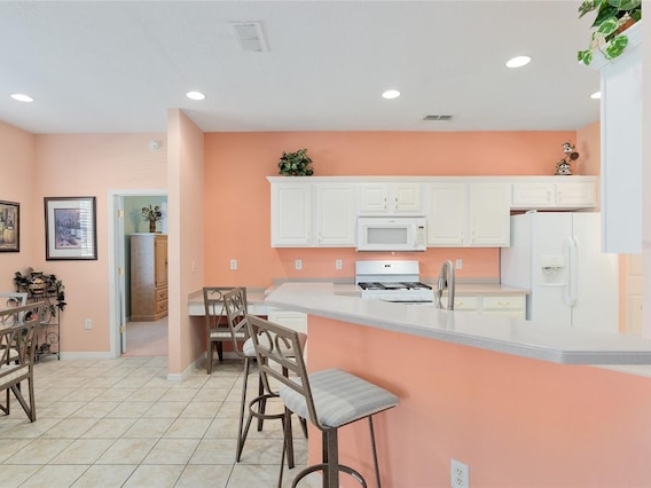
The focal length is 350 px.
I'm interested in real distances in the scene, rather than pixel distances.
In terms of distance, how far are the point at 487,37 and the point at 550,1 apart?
0.39 m

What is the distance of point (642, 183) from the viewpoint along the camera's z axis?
3.48ft

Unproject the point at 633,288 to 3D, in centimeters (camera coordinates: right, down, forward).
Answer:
(296, 43, 349)

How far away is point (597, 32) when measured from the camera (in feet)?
3.89

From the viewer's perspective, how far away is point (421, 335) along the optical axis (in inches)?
49.8

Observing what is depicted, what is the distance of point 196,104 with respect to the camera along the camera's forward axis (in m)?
3.40

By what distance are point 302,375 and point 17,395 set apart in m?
2.82

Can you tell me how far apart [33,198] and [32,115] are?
112cm

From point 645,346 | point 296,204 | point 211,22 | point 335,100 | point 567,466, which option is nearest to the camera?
point 645,346

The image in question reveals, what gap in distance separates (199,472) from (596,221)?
13.2 ft

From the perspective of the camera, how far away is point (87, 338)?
14.0 ft

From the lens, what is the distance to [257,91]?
10.2 feet

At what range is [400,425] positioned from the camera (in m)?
1.59

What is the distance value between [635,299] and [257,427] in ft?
12.2

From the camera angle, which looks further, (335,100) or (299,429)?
(335,100)

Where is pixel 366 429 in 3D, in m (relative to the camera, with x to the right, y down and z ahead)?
(0.20, 0.90, 1.72)

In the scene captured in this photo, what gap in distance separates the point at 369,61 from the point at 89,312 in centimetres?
424

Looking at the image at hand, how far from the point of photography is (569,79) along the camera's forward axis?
2992 mm

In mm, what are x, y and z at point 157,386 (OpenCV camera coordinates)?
(-1656, 1403, 3430)

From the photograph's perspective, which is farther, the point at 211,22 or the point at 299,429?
the point at 299,429

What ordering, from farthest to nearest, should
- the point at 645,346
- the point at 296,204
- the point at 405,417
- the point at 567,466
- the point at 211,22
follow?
the point at 296,204 → the point at 211,22 → the point at 405,417 → the point at 567,466 → the point at 645,346

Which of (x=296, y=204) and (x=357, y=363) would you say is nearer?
(x=357, y=363)

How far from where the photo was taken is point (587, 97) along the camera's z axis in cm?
336
